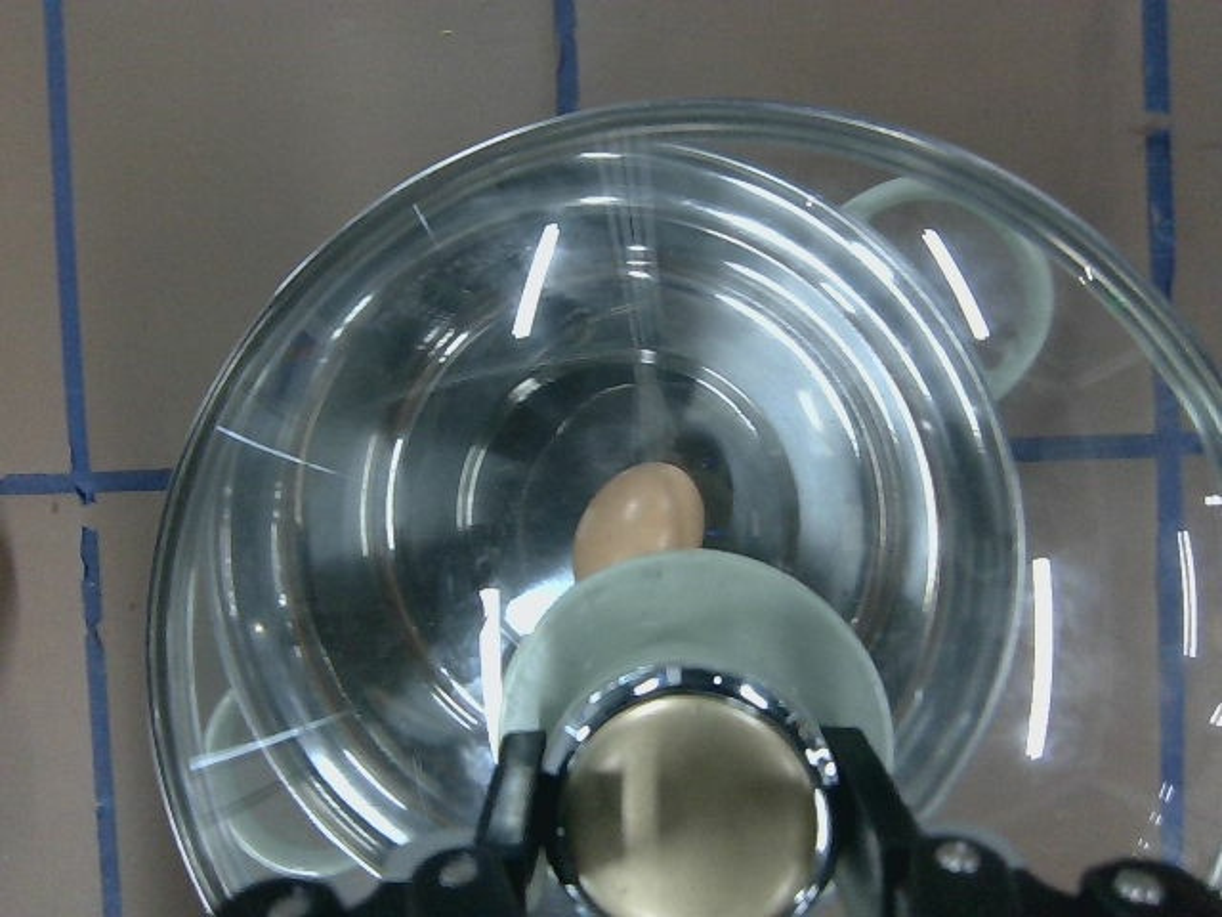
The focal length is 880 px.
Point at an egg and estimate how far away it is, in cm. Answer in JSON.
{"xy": [646, 511], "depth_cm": 30.9}
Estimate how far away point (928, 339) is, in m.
0.24
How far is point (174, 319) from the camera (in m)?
0.41
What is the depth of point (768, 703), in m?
0.14
